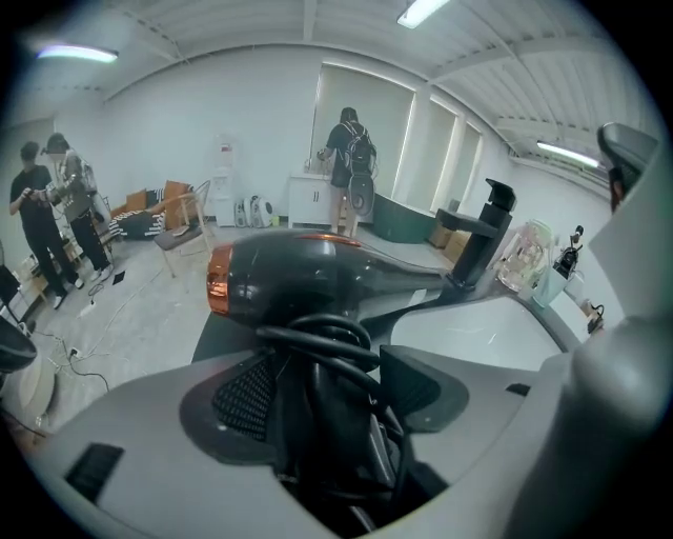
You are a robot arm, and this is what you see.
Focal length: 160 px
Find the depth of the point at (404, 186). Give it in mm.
About 2571 mm from the camera.
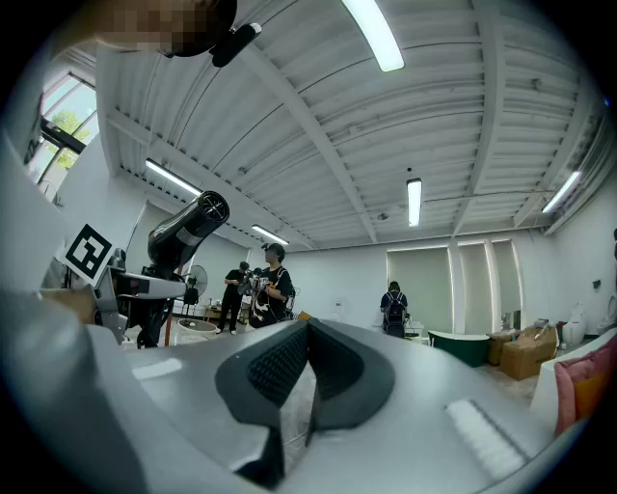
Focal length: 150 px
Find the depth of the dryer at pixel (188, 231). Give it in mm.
About 171 mm from the camera.
